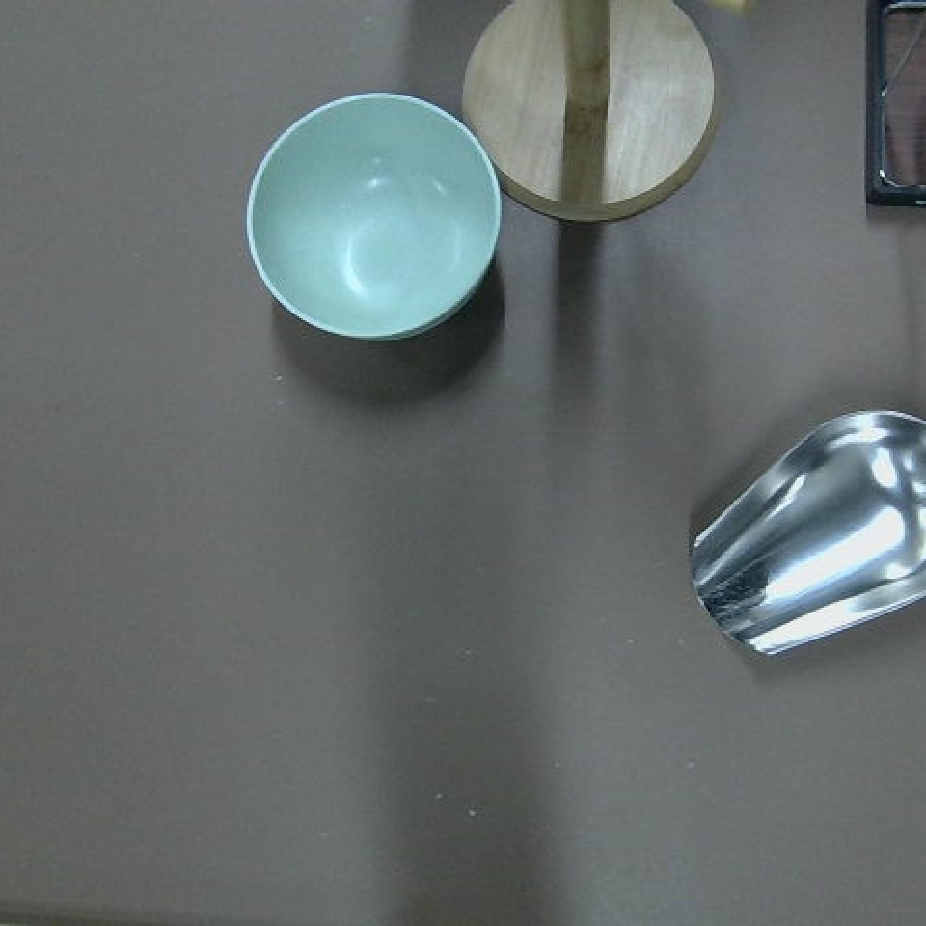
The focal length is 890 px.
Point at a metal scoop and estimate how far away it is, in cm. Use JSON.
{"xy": [861, 521], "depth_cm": 45.8}
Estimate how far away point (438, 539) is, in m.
0.49
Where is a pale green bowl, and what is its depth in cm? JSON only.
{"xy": [373, 207], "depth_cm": 51.5}
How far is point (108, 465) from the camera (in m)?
0.51
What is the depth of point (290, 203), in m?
0.49
